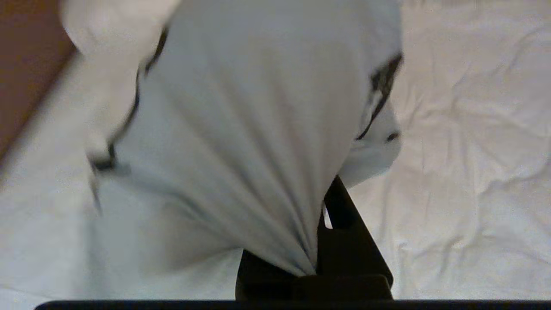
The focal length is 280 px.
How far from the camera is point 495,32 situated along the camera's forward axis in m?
0.705

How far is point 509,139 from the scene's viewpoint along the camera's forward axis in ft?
1.796

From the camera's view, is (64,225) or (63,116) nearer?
(64,225)

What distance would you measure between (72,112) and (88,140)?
0.117 metres

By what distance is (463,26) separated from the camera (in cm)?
72.8

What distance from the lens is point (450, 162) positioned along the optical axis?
0.532 metres

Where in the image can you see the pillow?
(241,141)

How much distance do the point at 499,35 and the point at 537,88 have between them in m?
0.181

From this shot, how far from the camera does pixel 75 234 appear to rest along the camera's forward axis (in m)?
0.508

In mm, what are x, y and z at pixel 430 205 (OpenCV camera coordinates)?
(275, 87, 489)

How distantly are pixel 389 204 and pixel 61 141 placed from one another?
0.720 metres

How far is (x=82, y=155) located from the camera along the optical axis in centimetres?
60.0

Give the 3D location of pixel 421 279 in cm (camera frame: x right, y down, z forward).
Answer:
(22.7, 19.2, 42.7)

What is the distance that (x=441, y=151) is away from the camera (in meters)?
0.546

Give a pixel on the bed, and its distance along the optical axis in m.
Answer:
(474,150), 0.540 m

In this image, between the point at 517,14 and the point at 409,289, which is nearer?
the point at 409,289

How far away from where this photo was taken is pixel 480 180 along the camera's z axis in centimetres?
50.7

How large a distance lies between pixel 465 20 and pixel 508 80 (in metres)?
0.225
